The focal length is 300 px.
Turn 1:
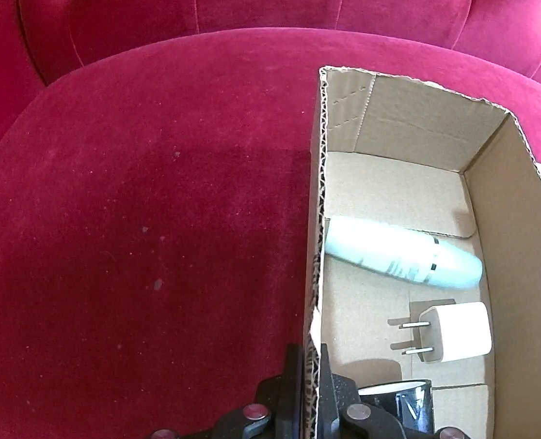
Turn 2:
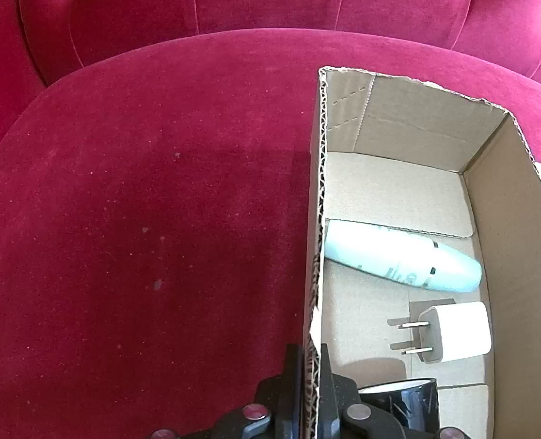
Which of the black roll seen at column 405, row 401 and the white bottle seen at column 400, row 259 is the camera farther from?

The white bottle

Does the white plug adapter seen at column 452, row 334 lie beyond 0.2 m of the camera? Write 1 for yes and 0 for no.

0

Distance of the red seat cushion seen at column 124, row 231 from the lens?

0.165 m

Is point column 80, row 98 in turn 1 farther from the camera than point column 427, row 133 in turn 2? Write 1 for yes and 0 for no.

1

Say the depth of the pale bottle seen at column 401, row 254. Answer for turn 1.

0.129 m

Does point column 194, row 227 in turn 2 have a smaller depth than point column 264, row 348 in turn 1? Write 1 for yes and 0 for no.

0

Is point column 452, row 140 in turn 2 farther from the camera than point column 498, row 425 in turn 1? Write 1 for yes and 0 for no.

1

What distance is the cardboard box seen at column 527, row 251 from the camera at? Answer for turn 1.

0.106 m

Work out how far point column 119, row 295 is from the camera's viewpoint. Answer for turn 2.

0.145 m

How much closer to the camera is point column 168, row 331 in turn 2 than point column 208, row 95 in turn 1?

0.093 m

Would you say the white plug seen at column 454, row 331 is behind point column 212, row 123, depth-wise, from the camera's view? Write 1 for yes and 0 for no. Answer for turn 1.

0

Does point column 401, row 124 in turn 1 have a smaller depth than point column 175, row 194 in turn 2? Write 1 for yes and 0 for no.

1

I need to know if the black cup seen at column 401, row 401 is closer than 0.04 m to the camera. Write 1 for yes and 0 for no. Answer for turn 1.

0

